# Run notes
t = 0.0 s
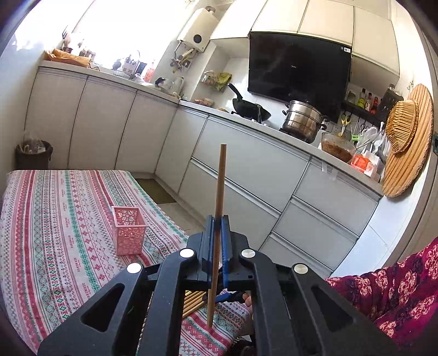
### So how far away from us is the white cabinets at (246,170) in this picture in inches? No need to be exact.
37

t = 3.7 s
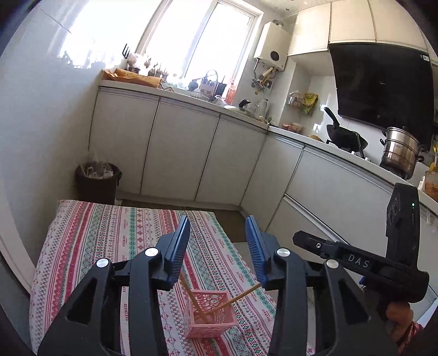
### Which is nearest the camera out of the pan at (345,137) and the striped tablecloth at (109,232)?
striped tablecloth

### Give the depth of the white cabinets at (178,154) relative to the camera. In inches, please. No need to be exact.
41

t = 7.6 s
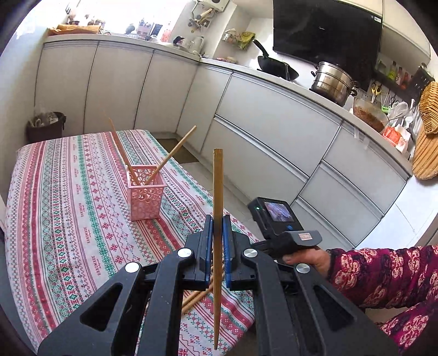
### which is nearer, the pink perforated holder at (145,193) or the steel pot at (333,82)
pink perforated holder

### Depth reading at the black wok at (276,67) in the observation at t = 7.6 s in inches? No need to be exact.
35

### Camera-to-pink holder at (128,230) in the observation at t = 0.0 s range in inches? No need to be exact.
12

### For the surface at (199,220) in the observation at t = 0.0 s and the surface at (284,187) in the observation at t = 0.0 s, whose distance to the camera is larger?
surface at (199,220) in the observation at t = 0.0 s

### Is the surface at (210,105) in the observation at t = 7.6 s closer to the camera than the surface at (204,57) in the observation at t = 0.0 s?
Yes

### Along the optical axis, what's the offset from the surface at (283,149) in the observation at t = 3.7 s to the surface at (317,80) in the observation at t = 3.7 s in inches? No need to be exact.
10

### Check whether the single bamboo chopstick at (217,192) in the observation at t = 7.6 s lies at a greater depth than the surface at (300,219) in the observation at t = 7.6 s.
No

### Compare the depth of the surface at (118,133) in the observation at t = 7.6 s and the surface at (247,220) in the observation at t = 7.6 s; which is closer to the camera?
surface at (118,133) in the observation at t = 7.6 s

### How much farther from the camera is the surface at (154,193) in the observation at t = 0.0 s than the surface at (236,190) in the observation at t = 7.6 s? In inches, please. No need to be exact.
9

